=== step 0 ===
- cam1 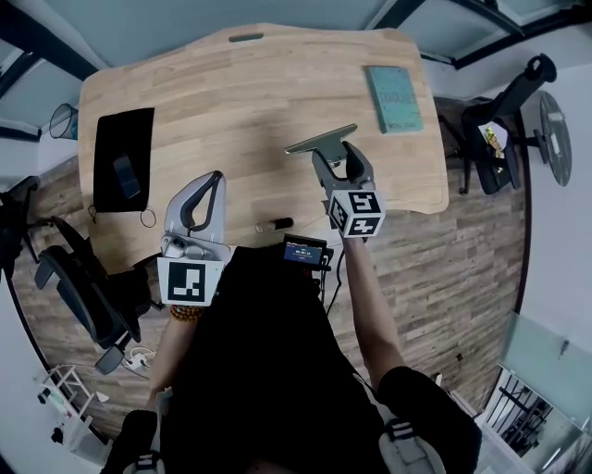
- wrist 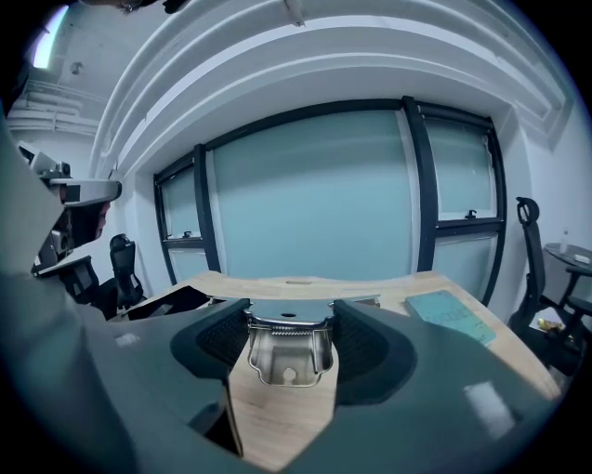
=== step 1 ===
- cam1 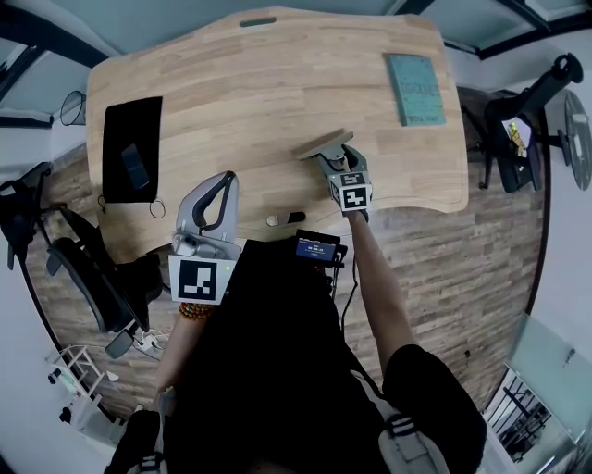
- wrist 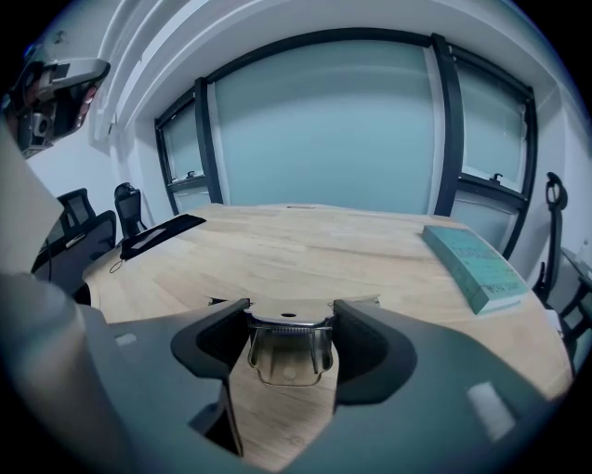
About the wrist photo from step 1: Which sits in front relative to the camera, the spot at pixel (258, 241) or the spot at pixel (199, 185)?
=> the spot at pixel (258, 241)
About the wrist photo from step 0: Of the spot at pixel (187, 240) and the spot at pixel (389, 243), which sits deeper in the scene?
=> the spot at pixel (187, 240)
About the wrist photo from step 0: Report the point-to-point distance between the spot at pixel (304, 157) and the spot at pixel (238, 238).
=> 78.6 centimeters
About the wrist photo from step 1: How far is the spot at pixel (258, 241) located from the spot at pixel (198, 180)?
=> 122.2 centimeters
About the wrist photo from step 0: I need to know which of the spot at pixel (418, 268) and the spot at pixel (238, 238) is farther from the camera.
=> the spot at pixel (238, 238)
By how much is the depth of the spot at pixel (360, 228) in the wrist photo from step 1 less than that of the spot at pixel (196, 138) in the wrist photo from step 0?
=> 43.8 centimeters
